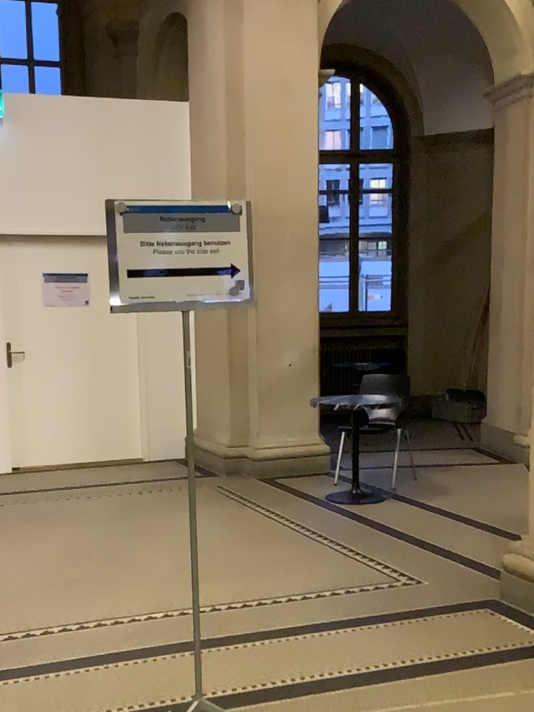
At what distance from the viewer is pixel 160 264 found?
10.1 ft

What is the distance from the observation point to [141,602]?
4.69m

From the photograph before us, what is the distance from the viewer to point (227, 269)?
124 inches

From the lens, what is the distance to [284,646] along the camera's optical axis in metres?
4.10

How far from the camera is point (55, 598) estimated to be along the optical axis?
4.76 m

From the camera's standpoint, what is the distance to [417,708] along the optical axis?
137 inches

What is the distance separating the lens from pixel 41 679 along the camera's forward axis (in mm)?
3763

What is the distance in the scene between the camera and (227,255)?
10.3ft

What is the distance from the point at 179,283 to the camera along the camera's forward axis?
311 centimetres

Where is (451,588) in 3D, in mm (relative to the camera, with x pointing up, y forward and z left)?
(-1116, 4818, -884)
